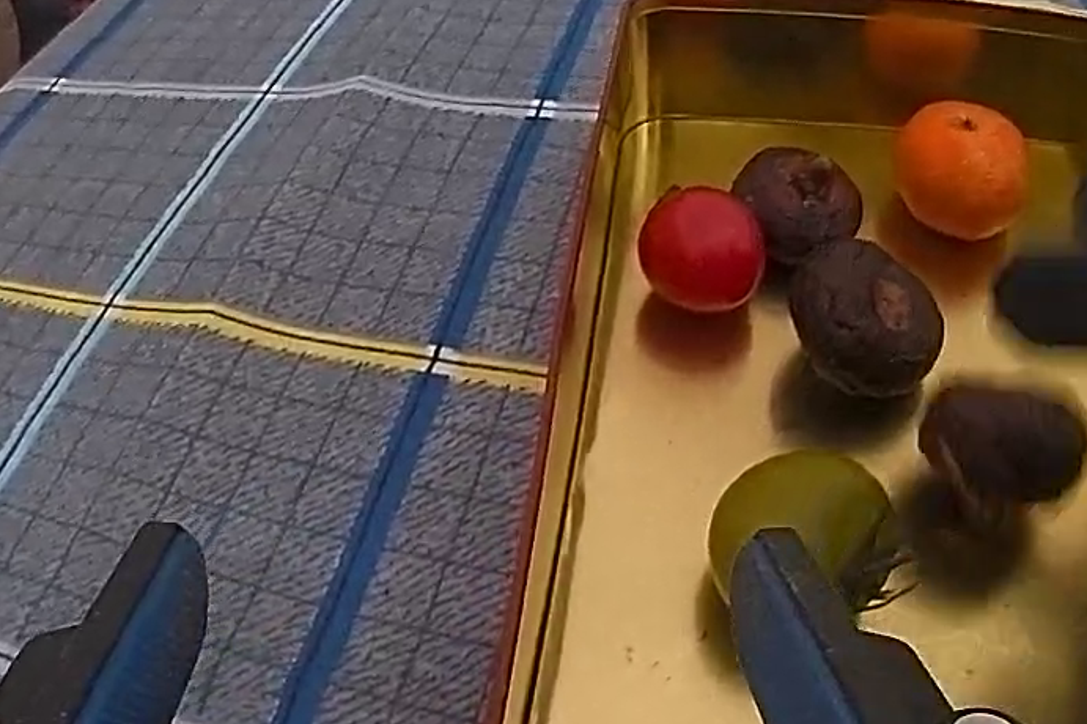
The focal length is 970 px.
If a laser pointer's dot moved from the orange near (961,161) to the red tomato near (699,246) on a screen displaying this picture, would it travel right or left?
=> left
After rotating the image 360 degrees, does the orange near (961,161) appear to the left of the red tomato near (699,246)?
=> no
